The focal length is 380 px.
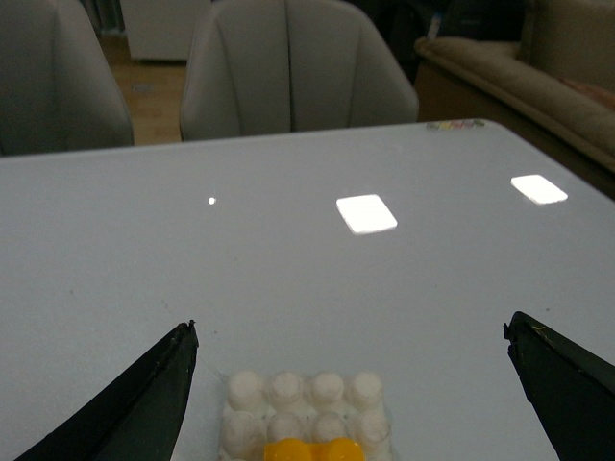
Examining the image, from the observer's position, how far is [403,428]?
293 millimetres

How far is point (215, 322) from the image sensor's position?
1.159 feet

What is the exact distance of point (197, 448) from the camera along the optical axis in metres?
0.27

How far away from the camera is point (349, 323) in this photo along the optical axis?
36.5cm

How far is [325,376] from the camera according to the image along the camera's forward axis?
28.7cm

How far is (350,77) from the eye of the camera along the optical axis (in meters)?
0.78

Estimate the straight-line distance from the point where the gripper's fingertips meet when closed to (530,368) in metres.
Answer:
0.05

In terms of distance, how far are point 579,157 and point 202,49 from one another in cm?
103.5

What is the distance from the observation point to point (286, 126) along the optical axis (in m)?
0.80

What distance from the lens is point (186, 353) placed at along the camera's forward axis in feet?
0.31

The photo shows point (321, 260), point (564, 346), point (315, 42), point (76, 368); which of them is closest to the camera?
point (564, 346)

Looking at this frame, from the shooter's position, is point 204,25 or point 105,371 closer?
point 105,371

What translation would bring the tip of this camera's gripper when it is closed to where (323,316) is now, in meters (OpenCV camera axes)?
(0.006, 0.056, 0.267)

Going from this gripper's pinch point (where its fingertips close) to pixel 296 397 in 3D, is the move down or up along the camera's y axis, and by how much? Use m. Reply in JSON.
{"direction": "down", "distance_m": 0.096}

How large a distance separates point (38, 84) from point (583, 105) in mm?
1314

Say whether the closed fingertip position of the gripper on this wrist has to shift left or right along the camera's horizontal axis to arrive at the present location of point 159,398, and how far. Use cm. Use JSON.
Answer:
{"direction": "left", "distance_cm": 4.0}

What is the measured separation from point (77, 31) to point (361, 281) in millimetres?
600

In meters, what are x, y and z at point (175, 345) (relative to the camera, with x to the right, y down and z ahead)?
(-0.030, 0.025, 0.087)

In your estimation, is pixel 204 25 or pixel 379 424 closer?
pixel 379 424

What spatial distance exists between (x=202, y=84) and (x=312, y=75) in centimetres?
23.3

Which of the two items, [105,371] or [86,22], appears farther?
[86,22]

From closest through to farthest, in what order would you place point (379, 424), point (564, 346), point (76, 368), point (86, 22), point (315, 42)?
point (564, 346)
point (379, 424)
point (76, 368)
point (86, 22)
point (315, 42)

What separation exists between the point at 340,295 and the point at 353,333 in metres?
0.05

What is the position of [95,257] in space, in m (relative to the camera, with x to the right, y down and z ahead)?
(-0.222, 0.023, 0.400)

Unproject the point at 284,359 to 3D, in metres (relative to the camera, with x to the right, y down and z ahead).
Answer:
(-0.019, 0.106, 0.329)

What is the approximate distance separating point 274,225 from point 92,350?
0.23 metres

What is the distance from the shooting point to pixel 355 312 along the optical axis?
37.6 cm
